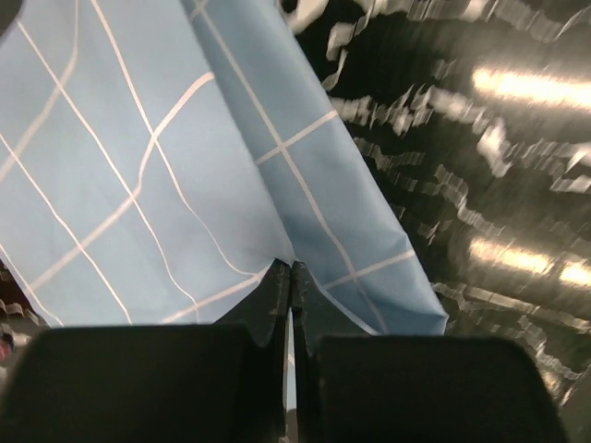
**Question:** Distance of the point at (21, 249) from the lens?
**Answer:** 0.271 meters

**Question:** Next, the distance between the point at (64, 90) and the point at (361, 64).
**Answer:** 0.180 meters

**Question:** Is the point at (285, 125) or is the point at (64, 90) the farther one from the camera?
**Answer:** The point at (64, 90)

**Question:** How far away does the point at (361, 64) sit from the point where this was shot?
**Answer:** 0.168 meters

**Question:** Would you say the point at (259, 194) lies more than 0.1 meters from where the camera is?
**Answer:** Yes

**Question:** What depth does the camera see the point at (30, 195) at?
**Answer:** 0.253 meters

